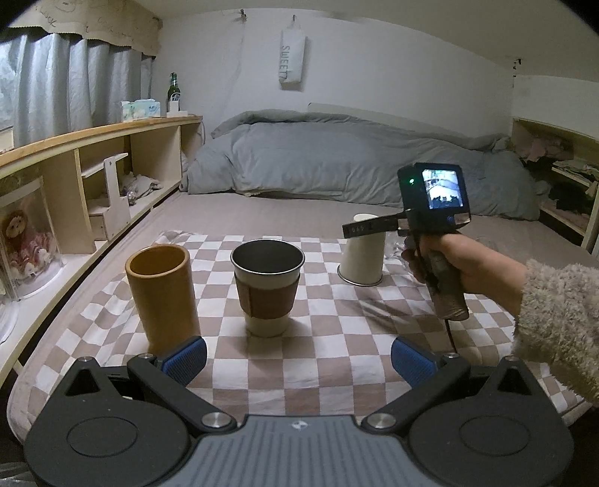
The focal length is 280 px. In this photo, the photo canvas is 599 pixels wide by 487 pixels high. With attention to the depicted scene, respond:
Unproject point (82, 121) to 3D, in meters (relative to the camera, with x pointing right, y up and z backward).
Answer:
(-0.783, 0.548, -0.667)

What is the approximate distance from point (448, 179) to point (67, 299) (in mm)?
676

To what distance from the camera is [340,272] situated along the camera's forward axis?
1.594 ft

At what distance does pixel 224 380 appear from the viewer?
0.289 m

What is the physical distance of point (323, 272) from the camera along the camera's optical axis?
0.489 meters

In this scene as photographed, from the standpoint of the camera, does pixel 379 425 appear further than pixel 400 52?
No

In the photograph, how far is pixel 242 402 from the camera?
28.0 cm

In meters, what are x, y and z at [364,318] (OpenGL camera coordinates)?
(0.094, -0.065, -0.389)

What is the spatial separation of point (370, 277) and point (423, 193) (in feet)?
0.713

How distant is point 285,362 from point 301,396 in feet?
0.150

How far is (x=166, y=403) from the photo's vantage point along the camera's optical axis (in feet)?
0.219

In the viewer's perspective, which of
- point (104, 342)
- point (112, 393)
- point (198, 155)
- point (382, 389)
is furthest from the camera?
point (198, 155)

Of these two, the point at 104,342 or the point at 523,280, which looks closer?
the point at 523,280

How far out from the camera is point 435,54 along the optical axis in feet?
3.583

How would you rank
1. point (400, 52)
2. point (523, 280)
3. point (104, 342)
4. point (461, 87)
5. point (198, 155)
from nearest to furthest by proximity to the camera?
point (523, 280)
point (104, 342)
point (198, 155)
point (400, 52)
point (461, 87)

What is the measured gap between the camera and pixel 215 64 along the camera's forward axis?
111.4 cm

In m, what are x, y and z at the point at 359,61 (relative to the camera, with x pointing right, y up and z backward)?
(0.327, 1.124, -1.147)

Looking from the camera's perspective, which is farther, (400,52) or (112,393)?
(400,52)

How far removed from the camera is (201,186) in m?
1.018

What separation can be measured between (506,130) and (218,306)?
6.725 feet

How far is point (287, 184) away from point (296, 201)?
0.261 feet

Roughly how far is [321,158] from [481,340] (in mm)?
955

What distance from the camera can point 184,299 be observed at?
0.273 meters
